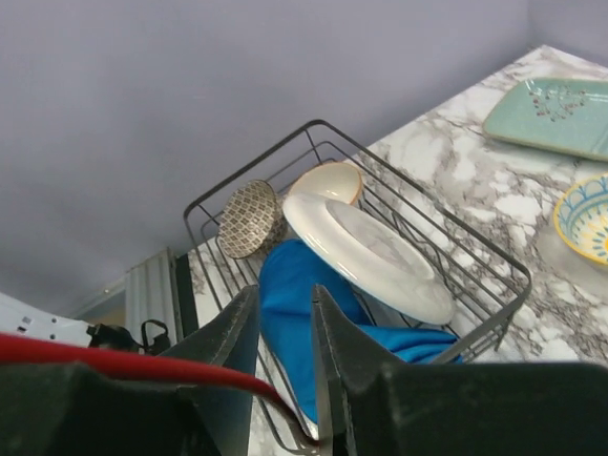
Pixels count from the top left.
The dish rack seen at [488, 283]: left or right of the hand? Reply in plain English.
The answer is right.
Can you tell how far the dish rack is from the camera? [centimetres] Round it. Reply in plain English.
46cm.
